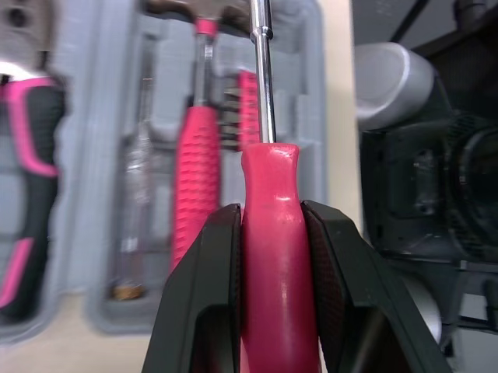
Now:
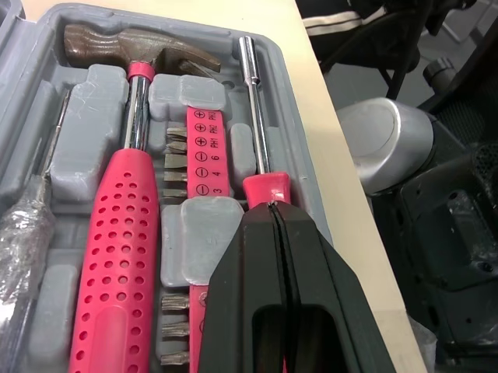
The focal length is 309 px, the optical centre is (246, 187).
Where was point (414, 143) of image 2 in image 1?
[412, 96]
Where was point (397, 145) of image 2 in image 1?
[397, 96]
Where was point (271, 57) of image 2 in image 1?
[311, 31]
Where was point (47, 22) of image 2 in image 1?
out of view
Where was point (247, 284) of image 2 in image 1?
on the gripper
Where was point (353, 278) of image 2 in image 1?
on the gripper
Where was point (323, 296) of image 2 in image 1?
on the gripper
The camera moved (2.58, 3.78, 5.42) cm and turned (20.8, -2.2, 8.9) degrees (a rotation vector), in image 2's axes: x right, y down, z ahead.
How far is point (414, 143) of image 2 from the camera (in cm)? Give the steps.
Same point in image 1: (412, 96)
Lens distortion: small
With the camera's turn undone = (412, 96) rotated by (-20.8, 2.2, -8.9) degrees = (411, 185)
Parallax in y = 185 − 143 = 42 px
Pixels from centre = 185 − 187 = -2 px
Depth = (focal length × move down − pixels from centre × move ahead) ÷ parallax = (309 × 3.78 − (-2) × 5.42) ÷ 42 = (1168.02 − (-10.84)) ÷ 42 = 1178.86 ÷ 42 = 28.1 cm
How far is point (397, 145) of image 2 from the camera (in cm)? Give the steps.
Same point in image 1: (397, 96)
Lens distortion: small
With the camera's turn undone = (397, 96) rotated by (-20.8, 2.2, -8.9) degrees = (397, 187)
Parallax in y = 187 − 145 = 42 px
Pixels from centre = 187 − 187 = 0 px
Depth = (focal length × move down − pixels from centre × move ahead) ÷ parallax = (309 × 3.78 − 0 × 5.42) ÷ 42 = (1168.02 − 0) ÷ 42 = 1168.02 ÷ 42 = 27.8 cm
